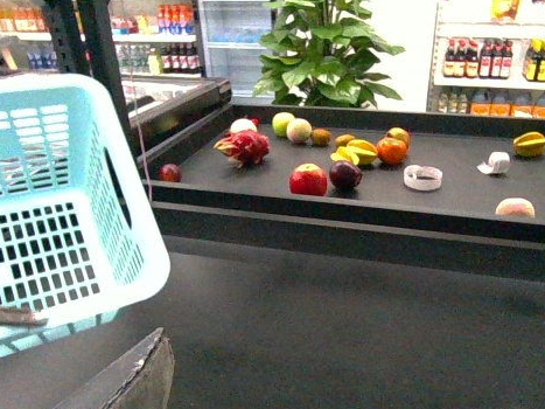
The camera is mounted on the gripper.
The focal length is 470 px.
### distance from the surface at x=64, y=278 to the surface at x=1, y=170, in m? Format: JSON
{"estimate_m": 0.146}

### Roughly how far is the surface at x=35, y=261 from the surface at x=53, y=240 in the actual scene, in m? Format: JSON
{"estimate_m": 0.032}

### distance from camera to the surface at x=1, y=170, in m? Format: JSON
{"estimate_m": 0.573}

### The surface at x=266, y=240 to the surface at x=51, y=127, how far, in m? Format: JSON
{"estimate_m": 0.492}

### How far away does the surface at x=53, y=240 sit from the point where this was shot, in m? Format: JSON
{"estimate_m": 0.605}

